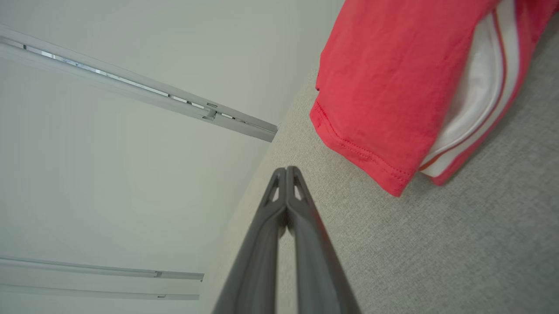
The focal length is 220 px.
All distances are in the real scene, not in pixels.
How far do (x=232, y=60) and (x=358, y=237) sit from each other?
24.52 inches

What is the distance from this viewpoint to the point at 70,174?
2.510ft

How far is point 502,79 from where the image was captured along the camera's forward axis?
4.20 inches

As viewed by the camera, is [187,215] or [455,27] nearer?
[455,27]

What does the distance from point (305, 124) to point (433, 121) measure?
22.3cm

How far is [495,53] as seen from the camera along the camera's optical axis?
0.346 feet

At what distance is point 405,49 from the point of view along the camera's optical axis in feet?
0.43

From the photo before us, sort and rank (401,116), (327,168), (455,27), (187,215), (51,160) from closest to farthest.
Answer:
(455,27) → (401,116) → (327,168) → (51,160) → (187,215)

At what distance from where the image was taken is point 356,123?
16.7 cm

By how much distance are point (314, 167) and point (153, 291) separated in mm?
1475

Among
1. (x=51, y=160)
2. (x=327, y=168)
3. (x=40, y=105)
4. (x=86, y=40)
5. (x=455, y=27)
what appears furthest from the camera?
(x=51, y=160)

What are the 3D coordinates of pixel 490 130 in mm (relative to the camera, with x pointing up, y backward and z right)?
(15, -121, 123)

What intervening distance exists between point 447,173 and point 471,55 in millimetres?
72

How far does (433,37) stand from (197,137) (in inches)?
29.69

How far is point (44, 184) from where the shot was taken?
0.77m

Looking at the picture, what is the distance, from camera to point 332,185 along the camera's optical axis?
0.24 meters

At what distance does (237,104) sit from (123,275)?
1.14m

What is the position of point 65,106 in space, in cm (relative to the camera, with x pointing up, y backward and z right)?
(15.7, -63.6, -65.9)

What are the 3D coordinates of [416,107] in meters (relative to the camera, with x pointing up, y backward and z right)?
(0.030, -0.127, 0.082)

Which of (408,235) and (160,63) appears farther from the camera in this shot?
(160,63)

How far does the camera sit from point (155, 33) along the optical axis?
57.7 cm

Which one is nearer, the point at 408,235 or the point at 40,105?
the point at 408,235

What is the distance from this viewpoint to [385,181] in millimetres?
145
